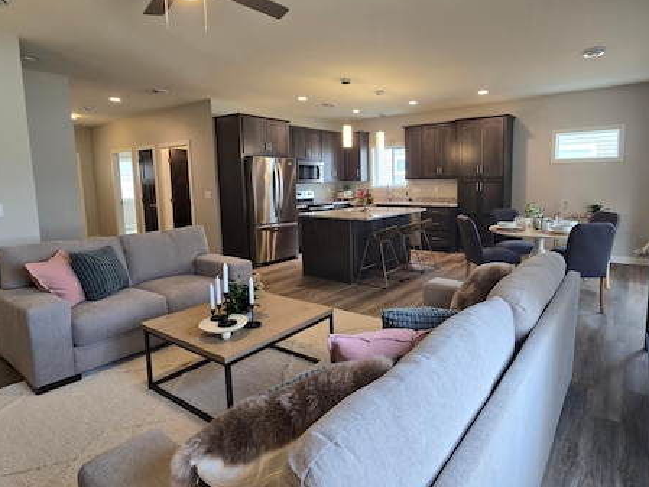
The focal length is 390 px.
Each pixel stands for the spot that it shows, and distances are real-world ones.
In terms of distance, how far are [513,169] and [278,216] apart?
13.3ft

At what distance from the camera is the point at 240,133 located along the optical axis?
5.91m

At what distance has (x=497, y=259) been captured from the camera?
4161mm

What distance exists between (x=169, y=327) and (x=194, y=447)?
1646 millimetres

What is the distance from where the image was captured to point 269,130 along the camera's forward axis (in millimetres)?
6314

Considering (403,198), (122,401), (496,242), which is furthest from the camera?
(403,198)

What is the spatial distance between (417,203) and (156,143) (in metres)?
4.98

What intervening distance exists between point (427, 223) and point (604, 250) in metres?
2.10

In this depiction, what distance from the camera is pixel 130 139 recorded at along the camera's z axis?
7824 mm

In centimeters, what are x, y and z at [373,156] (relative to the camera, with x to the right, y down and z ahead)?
(111, -190, 820)

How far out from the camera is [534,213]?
4317mm

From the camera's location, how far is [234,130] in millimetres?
5985

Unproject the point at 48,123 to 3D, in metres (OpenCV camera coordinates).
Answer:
(-3.20, -1.43, 4.81)

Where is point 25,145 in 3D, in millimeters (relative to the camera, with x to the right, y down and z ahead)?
(-2688, -913, 3763)

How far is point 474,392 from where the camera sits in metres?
1.05

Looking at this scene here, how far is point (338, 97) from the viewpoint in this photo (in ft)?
19.4

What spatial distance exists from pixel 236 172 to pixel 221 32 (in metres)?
2.88

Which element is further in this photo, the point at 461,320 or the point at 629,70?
the point at 629,70

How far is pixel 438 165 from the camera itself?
6.79 metres

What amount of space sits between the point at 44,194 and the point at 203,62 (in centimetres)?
247

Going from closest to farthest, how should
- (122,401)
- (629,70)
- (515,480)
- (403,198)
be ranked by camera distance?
(515,480), (122,401), (629,70), (403,198)
